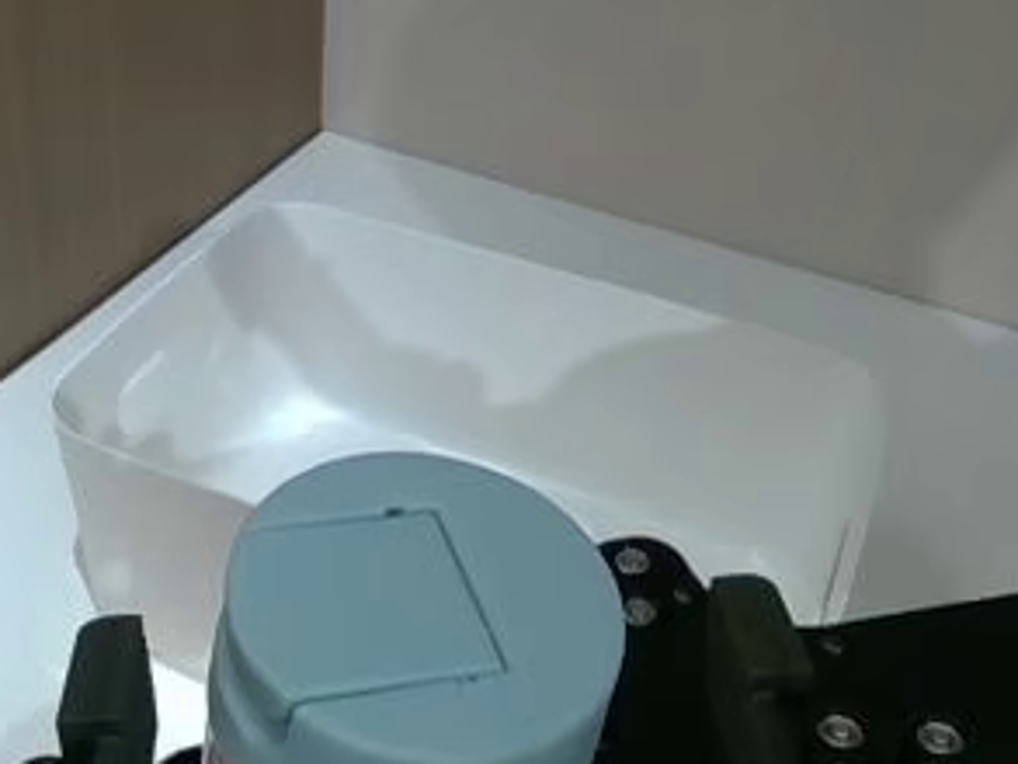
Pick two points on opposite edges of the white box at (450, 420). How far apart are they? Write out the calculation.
Physical size ~ 33.1 cm
Endpoints: (64, 453), (877, 384)
Apparent size = sqrt((877 - 64)**2 + (453 - 384)**2) = 816 px
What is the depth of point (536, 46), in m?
0.871
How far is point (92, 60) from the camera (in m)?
0.718
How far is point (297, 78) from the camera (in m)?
0.927
